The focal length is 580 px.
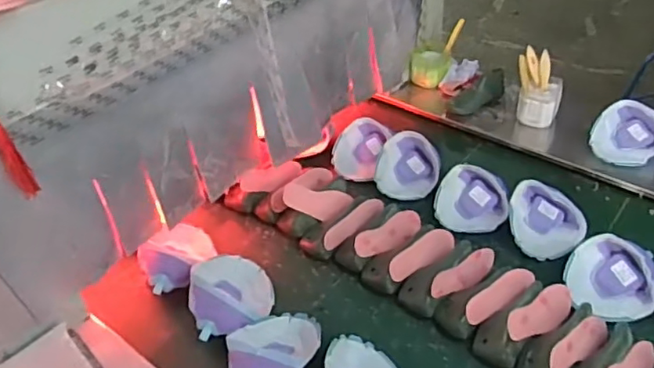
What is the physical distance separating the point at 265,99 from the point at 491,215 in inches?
17.95

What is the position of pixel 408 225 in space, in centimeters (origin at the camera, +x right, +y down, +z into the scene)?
(14.4, 7.2, 101.5)

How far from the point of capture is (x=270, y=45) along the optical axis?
934 millimetres

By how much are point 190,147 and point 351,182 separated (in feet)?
1.187

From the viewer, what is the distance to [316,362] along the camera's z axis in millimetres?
777

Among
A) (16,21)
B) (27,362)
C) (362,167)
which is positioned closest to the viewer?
(16,21)

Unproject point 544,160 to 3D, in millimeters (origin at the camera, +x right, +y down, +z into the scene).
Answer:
(467, -51, 1210)

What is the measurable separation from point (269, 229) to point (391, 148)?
0.289 meters

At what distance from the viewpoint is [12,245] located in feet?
2.503

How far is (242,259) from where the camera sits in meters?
0.992

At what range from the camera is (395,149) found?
1.158 meters

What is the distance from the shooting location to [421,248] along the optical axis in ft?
3.097

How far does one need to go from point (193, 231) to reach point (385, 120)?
0.557m

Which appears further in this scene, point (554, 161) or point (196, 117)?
point (554, 161)

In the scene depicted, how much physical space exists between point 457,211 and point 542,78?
0.405 meters

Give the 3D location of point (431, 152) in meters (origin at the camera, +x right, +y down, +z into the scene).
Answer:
(0.209, -0.064, 1.144)

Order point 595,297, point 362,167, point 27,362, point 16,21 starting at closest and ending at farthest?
point 16,21 → point 27,362 → point 595,297 → point 362,167

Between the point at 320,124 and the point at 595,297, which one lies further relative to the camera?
the point at 320,124

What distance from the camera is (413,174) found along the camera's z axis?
1.162 meters

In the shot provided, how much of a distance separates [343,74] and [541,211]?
0.483 m

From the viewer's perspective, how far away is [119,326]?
36.61 inches

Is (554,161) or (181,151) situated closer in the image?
(181,151)

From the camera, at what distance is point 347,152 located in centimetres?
120.3
